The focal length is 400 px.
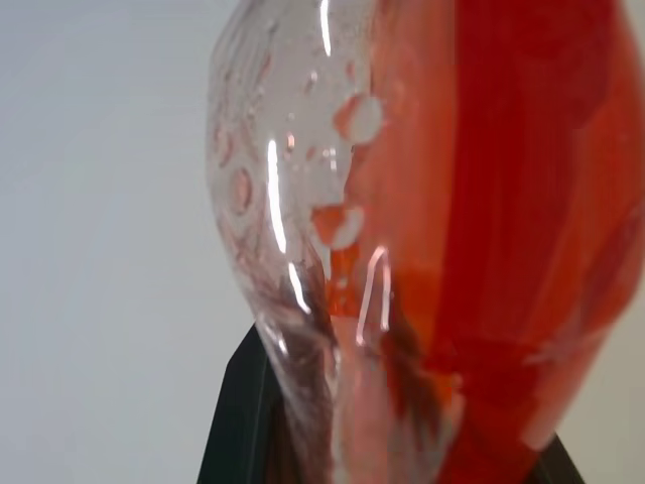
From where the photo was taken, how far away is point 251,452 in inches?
2.29

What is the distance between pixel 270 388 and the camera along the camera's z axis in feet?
0.22

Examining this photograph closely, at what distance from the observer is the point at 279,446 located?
63mm

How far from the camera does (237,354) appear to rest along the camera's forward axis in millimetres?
74

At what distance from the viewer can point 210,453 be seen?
5.9 cm

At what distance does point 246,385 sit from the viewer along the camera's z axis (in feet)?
0.22

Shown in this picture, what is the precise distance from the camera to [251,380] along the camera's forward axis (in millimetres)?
69
